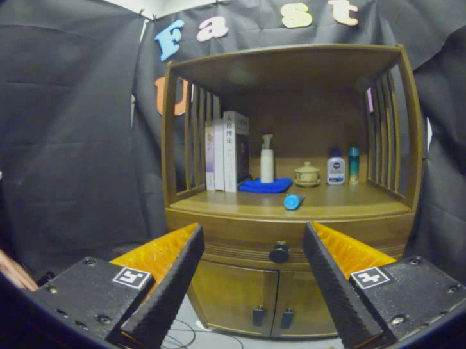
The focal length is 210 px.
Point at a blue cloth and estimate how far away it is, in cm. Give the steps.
Position in the image: (252, 187)
Edge pixels: (239, 186), (290, 185)
Size in the image = sqrt((290 - 239)^2 + (186 - 185)^2) = 51 px
Actual size ≈ 15.3 cm
Depth = focal length * actual size / size in the image = 210 * 15.3 / 51 = 63.0 cm
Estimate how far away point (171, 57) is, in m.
1.235
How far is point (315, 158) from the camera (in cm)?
68.5
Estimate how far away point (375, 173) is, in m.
0.556
